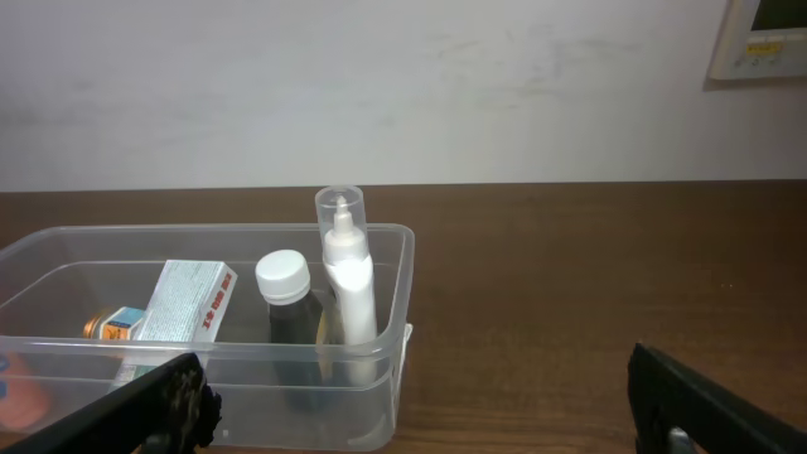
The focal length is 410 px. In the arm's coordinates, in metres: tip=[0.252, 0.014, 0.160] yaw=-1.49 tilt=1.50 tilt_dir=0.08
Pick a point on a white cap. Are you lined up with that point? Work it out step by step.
White cap: pixel (281, 269)
Going straight down, the gripper lands: below the picture
Error right in the picture ≈ -0.074 m
Error up in the picture ≈ 0.134 m
Picture right, in the arm's axes = (cos(yaw), sin(yaw)) = (cos(-1.49), sin(-1.49)) = (0.081, -0.997)
Picture up, in the arm's axes = (-sin(yaw), cos(yaw)) = (0.997, 0.081)
Move = error right * picture right + error up * picture up = -0.074 * (0.081, -0.997) + 0.134 * (0.997, 0.081) = (0.128, 0.085) m
New position = tip + move = (0.252, 0.014) + (0.128, 0.085) = (0.380, 0.099) m
Distance to move = sqrt(0.128^2 + 0.085^2) = 0.154 m
Lined up (within 0.02 m)? 0.154 >= 0.02, so no
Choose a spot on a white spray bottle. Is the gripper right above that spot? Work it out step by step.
White spray bottle: pixel (341, 199)
Going straight down, the gripper lands: below the picture
Error right in the picture ≈ -0.040 m
Error up in the picture ≈ 0.169 m
Picture right, in the arm's axes = (cos(yaw), sin(yaw)) = (cos(-1.49), sin(-1.49)) = (0.081, -0.997)
Picture up, in the arm's axes = (-sin(yaw), cos(yaw)) = (0.997, 0.081)
Move = error right * picture right + error up * picture up = -0.040 * (0.081, -0.997) + 0.169 * (0.997, 0.081) = (0.165, 0.054) m
New position = tip + move = (0.252, 0.014) + (0.165, 0.054) = (0.417, 0.068) m
Distance to move = sqrt(0.165^2 + 0.054^2) = 0.174 m
Lined up (within 0.02 m)? 0.174 >= 0.02, so no
